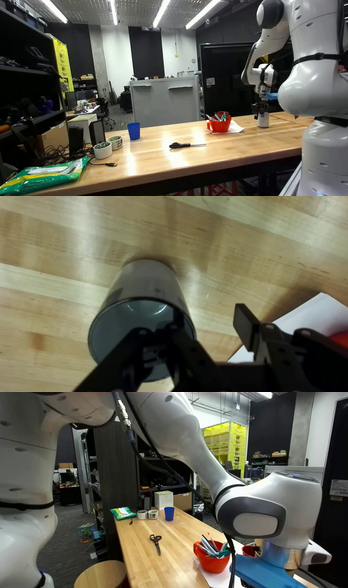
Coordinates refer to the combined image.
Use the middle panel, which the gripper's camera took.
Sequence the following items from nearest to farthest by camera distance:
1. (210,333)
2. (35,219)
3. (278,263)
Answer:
(35,219), (278,263), (210,333)

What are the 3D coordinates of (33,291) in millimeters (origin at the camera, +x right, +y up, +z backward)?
(-151, 3, -214)

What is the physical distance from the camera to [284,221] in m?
0.200

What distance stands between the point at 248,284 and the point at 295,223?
76 mm

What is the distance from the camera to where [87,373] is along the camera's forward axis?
273 mm

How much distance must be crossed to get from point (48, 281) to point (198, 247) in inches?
6.37

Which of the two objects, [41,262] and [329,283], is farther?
[329,283]

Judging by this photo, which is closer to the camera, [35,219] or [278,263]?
[35,219]

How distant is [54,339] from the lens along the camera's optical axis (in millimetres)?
244

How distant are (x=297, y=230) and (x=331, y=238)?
40mm

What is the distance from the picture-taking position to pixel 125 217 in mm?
187

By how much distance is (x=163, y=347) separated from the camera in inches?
4.56

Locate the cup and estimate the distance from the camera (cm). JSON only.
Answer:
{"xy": [146, 280], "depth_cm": 15.9}

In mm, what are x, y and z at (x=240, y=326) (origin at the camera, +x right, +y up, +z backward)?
(51, -25, -155)

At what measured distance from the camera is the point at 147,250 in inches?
7.96

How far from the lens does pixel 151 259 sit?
20.7cm

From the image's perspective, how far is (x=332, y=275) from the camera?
232 millimetres

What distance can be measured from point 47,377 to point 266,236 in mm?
325
